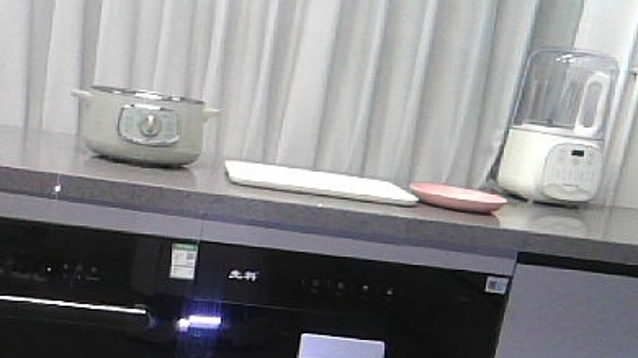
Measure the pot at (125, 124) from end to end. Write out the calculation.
Real span: about 24.0 cm
Endpoints: (82, 118), (202, 135)
Apparent span = sqrt((202 - 82)^2 + (135 - 118)^2) = 121 px
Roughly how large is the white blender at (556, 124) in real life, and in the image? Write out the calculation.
Real span: about 35.4 cm
Endpoints: (545, 199), (569, 49)
Apparent span = sqrt((569 - 545)^2 + (199 - 49)^2) = 152 px
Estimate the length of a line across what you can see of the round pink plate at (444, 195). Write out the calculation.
Real span: about 17.5 cm
Endpoints: (410, 190), (499, 205)
Apparent span = sqrt((499 - 410)^2 + (205 - 190)^2) = 90 px
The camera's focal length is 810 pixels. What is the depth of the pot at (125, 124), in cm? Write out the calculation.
Distance = focal length * real span / apparent span = 810 * 24.0 / 121 = 160.7 cm
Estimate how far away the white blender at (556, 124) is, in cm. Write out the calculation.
Distance = focal length * real span / apparent span = 810 * 35.4 / 152 = 188.6 cm
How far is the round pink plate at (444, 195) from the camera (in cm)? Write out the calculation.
Distance = focal length * real span / apparent span = 810 * 17.5 / 90 = 157.5 cm
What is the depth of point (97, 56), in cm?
193.9
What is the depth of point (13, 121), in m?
1.983
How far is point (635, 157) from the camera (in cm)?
212.3
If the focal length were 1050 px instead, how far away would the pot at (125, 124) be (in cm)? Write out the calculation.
Distance = focal length * real span / apparent span = 1050 * 24.0 / 121 = 208.3 cm
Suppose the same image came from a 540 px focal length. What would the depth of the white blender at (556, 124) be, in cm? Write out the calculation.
Distance = focal length * real span / apparent span = 540 * 35.4 / 152 = 125.8 cm
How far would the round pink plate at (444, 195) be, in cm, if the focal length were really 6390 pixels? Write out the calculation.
Distance = focal length * real span / apparent span = 6390 * 17.5 / 90 = 1242.5 cm
